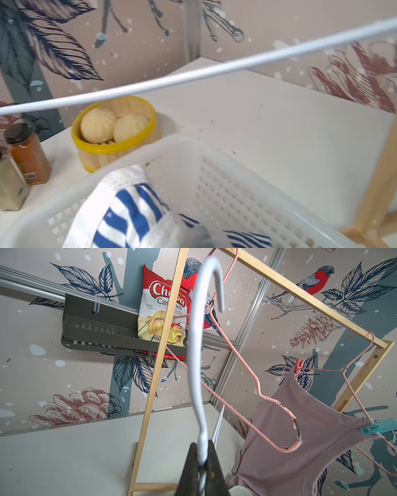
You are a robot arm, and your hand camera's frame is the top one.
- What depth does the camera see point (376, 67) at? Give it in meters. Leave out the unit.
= 0.613
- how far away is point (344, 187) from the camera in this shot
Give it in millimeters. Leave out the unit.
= 440
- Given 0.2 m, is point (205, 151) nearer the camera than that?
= no
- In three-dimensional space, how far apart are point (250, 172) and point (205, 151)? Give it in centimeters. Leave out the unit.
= 6.1
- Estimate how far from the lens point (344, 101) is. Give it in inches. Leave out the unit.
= 24.3
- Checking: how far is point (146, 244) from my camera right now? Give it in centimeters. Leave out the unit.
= 8.1
